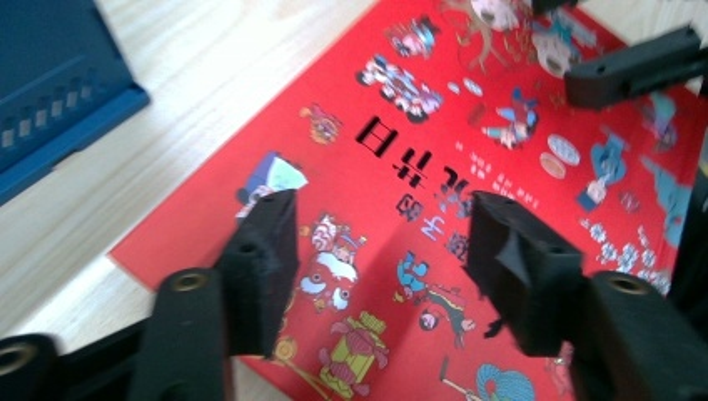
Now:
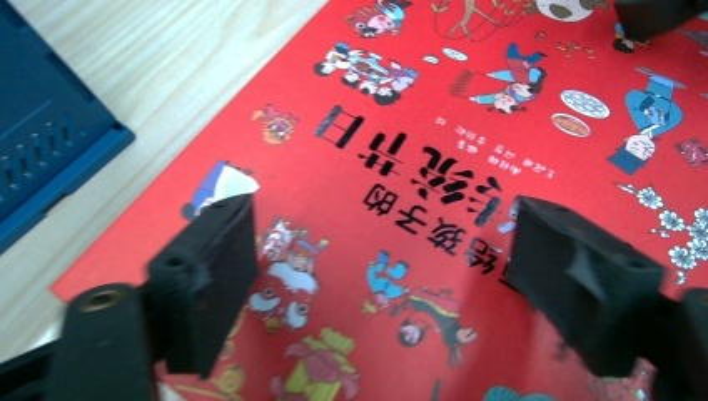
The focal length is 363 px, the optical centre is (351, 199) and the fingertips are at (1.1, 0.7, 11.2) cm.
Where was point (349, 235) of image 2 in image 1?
[383, 235]
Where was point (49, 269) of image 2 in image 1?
[60, 227]
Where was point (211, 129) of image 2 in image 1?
[262, 119]
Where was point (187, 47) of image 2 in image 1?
[206, 14]
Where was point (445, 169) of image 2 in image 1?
[459, 189]
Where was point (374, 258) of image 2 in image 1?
[403, 257]
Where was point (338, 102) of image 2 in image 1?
[376, 113]
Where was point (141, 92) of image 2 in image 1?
[156, 52]
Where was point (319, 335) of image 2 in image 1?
[359, 316]
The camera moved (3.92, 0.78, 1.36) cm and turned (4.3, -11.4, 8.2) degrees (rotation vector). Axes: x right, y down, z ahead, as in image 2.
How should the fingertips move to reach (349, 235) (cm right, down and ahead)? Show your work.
Same point in image 1: (383, 235)
Lens distortion: small
Corrected for the turn = (383, 235) rotated by (-4.3, 11.4, -8.2) degrees = (466, 254)
Parallax in x = 466 - 349 = 117 px
Pixels from centre = 466 - 351 = 115 px
Depth = (focal length × move right - pixels from centre × move ahead) / parallax = (363 × 3.92 - 115 × 1.36) / 117 = (1422.96 - 156.4) / 117 = 1266.56 / 117 = 10.8 cm
Right of the camera = (x - centre x) × depth / focal length = (349 - 351) × 10.8 / 363 = -0.1 cm
Down from the camera = (y - centre y) × depth / focal length = (235 - 199) × 10.8 / 363 = 1.1 cm
From the fingertips = (right, down, depth) - fingertips = (-0.1, 1.1, 10.8) - (1.1, 0.7, 11.2) = (-1.2, 0.4, -0.4) cm
Would the fingertips close on that exact spot? yes
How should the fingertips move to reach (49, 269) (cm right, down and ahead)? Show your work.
Same point in image 1: (60, 227)
Lens distortion: small
Corrected for the turn = (60, 227) rotated by (-4.3, 11.4, -8.2) degrees = (168, 282)
Parallax in x = 168 - 49 = 119 px
Pixels from centre = 168 - 351 = -183 px
Depth = (focal length × move right - pixels from centre × move ahead) / parallax = (363 × 3.92 - (-183) × 1.36) / 119 = (1422.96 - (-248.88)) / 119 = 1671.84 / 119 = 14.0 cm
Right of the camera ≈ -11.8 cm
Down from the camera ≈ 2.7 cm
From the fingertips = (right, down, depth) - fingertips = (-11.8, 2.7, 14.0) - (1.1, 0.7, 11.2) = (-12.9, 2.0, 2.8) cm
Would the fingertips close on that exact spot? no
